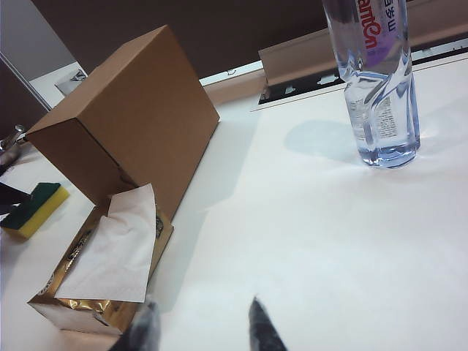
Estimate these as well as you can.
Q: If the camera were level and pointing due north, would the bottle at (x=368, y=28) be toward the west or east?
A: East
Q: Should a person facing the camera turn right to look at the box at (x=137, y=124)?
A: Yes
